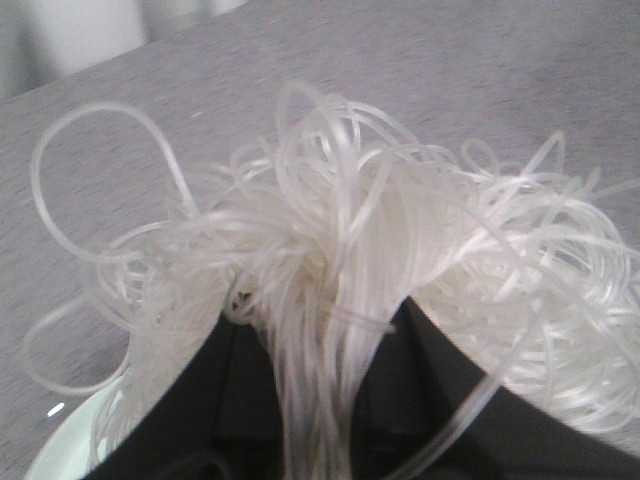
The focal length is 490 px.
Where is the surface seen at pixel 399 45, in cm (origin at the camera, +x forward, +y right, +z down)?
(52.0, 8.3, -18.2)

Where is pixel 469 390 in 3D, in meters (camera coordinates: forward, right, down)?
(0.077, 0.023, 0.027)

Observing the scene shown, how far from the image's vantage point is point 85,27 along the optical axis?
16.77 inches

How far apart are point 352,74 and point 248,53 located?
0.347ft

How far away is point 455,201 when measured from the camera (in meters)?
0.132

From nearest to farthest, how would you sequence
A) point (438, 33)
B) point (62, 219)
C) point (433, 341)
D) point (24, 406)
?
point (433, 341) < point (24, 406) < point (62, 219) < point (438, 33)

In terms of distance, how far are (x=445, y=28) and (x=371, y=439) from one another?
0.540 m

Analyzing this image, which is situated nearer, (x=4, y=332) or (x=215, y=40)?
(x=4, y=332)

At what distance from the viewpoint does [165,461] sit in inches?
2.50

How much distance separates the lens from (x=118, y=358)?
0.331 meters

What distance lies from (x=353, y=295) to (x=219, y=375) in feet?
0.111

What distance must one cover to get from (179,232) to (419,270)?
0.297 ft

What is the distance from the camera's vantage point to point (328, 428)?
89mm

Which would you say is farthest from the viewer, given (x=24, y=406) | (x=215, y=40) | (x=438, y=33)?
(x=438, y=33)

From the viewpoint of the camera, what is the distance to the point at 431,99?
486 mm

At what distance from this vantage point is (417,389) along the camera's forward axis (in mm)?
83

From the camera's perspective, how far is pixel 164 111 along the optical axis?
44.2 centimetres

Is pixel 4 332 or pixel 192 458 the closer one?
pixel 192 458

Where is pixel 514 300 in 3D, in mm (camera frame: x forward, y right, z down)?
(157, 62, 26)

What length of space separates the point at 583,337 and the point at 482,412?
0.139 meters

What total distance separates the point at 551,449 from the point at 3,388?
0.351 metres

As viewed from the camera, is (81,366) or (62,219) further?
(62,219)

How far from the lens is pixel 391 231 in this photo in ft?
0.380
